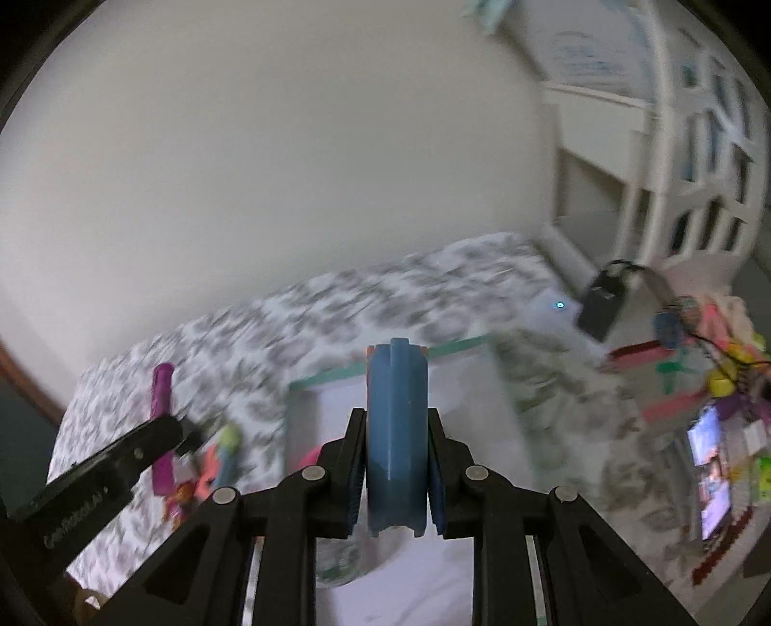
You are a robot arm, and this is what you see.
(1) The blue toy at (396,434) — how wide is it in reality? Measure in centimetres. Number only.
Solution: 1.9
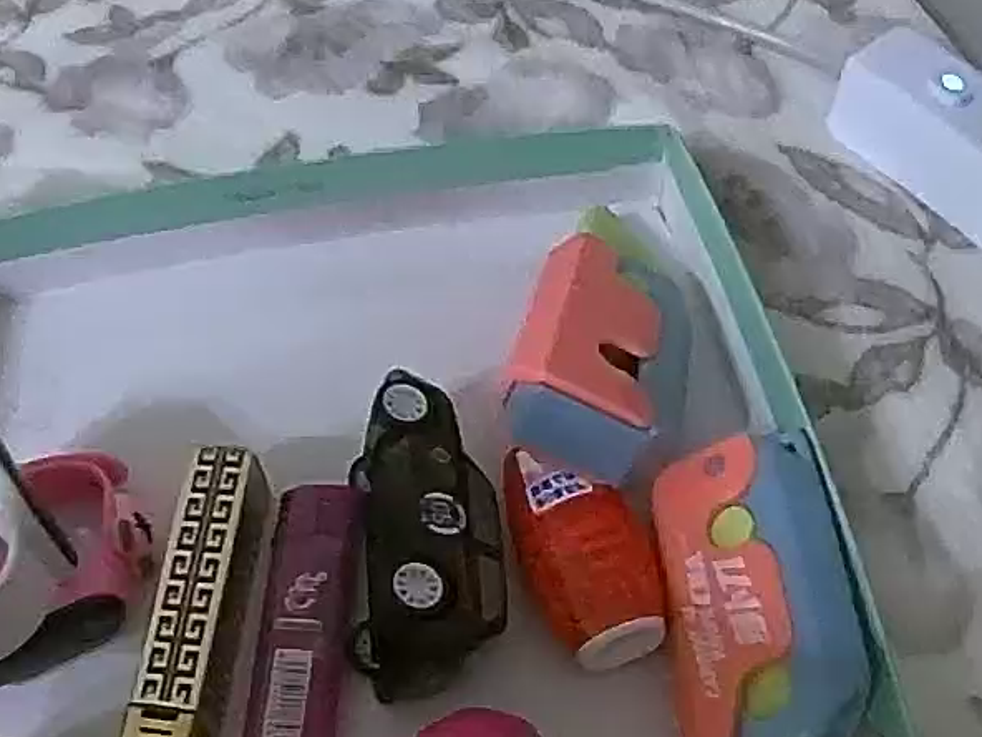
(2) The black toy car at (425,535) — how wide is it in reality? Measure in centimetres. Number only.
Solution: 3.0
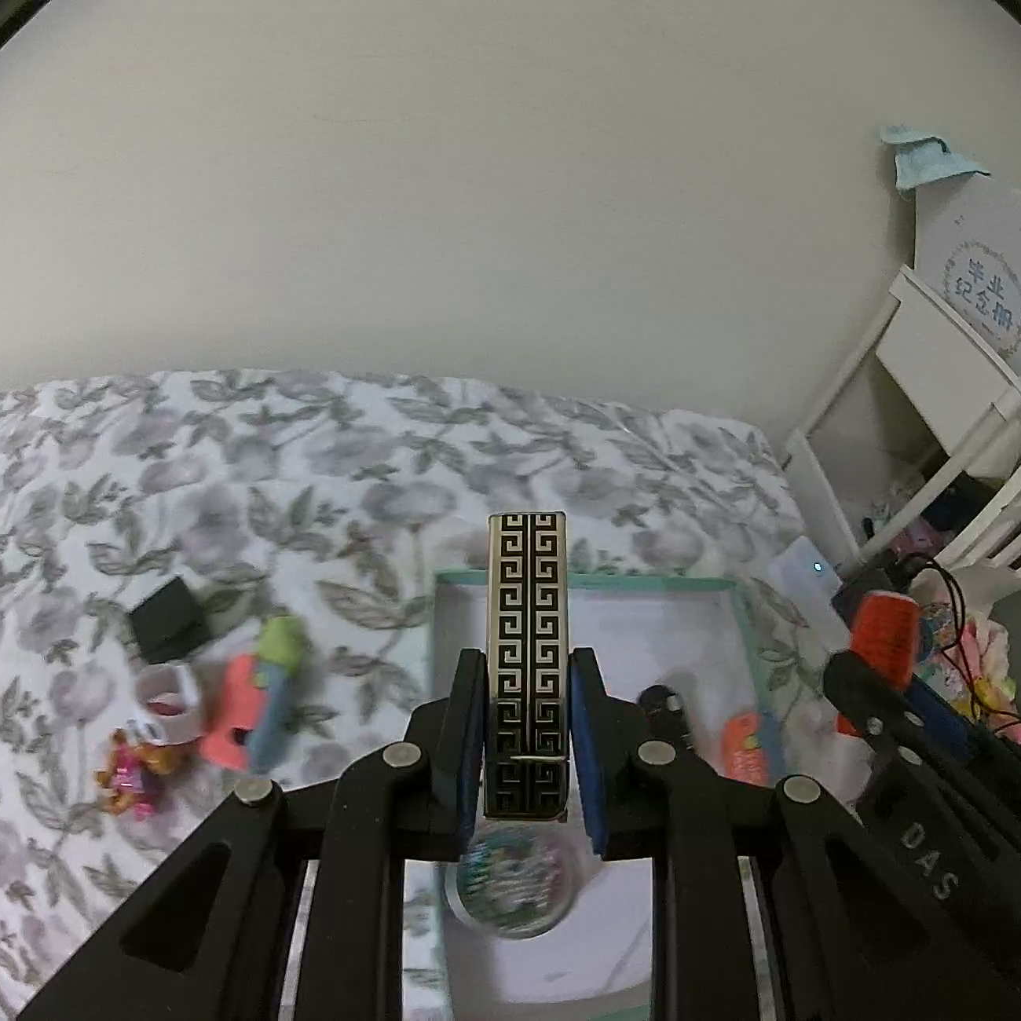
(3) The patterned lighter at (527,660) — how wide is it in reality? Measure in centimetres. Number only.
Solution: 1.9
